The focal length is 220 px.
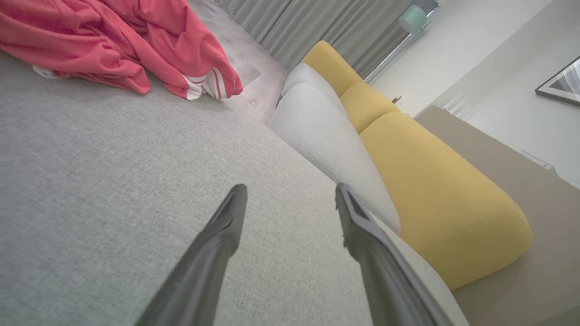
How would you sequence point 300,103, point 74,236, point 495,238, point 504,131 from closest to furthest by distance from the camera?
point 74,236
point 495,238
point 300,103
point 504,131

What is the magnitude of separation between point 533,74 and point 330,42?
2.497 meters

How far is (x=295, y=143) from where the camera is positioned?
67.2 cm

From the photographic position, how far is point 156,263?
15.1 cm

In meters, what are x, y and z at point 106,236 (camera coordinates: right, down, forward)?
(-0.120, 0.042, 0.141)

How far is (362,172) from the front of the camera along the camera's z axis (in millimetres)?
808

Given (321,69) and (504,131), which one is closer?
(504,131)

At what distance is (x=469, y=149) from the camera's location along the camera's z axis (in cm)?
123.7

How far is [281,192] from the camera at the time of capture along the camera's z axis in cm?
29.9

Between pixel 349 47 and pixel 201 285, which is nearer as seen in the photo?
pixel 201 285

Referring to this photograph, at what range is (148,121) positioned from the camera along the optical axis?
8.81 inches

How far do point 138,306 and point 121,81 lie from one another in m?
0.217

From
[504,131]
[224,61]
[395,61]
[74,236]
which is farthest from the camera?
[395,61]

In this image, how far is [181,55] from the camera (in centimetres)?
26.4

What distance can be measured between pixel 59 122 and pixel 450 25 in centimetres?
332.1

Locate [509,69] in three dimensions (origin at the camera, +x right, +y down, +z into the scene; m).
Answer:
(1.667, -0.785, 1.587)

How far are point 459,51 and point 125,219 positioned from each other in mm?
2644

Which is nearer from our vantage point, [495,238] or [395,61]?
[495,238]

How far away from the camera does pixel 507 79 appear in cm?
162.1

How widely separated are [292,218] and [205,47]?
0.789ft

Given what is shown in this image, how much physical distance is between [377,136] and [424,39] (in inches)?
83.84

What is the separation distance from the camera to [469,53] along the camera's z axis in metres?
1.765

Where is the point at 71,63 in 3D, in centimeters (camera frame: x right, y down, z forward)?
(-18.0, -9.1, 17.2)
